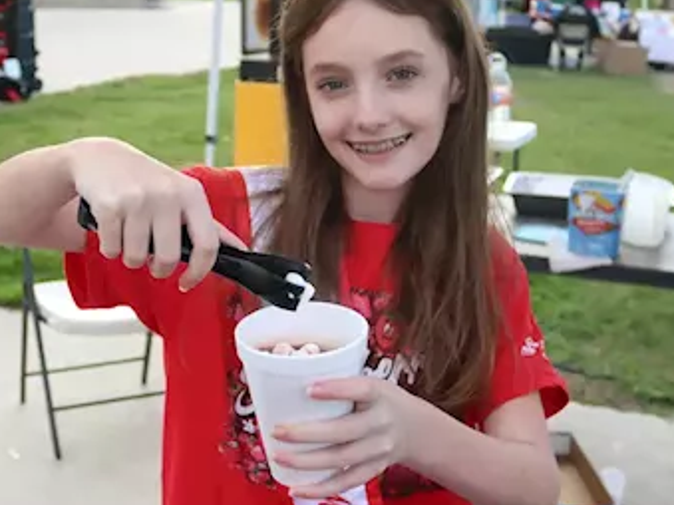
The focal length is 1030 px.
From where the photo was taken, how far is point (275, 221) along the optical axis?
1.43 metres

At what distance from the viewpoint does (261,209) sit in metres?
1.45

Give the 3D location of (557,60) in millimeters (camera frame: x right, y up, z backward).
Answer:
(3675, 3211, -17695)

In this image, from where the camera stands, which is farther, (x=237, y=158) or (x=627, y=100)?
(x=627, y=100)

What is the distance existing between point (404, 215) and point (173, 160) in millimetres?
8170

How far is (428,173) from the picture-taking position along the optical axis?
1.45 meters

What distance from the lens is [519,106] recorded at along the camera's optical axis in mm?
13341

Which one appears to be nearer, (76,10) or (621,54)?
(621,54)

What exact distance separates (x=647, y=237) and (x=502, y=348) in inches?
92.6

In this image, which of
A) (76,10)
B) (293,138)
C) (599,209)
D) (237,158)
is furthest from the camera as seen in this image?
(76,10)

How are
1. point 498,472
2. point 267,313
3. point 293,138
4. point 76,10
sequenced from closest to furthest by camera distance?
point 267,313, point 498,472, point 293,138, point 76,10

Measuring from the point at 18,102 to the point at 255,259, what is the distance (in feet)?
40.9

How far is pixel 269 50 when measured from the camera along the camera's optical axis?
5.63 m

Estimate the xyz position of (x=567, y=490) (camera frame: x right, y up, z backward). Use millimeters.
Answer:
(818, -848, -3766)

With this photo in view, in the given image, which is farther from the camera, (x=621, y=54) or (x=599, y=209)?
(x=621, y=54)

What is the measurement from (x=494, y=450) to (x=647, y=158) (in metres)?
9.69

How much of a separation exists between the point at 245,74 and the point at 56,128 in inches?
241

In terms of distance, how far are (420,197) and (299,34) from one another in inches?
10.9

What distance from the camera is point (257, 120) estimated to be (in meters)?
5.49

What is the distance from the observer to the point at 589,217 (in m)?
3.40

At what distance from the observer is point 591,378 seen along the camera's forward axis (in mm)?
4926

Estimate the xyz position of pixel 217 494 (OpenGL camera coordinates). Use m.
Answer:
(-0.16, -0.33, -1.39)

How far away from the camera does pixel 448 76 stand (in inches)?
55.0
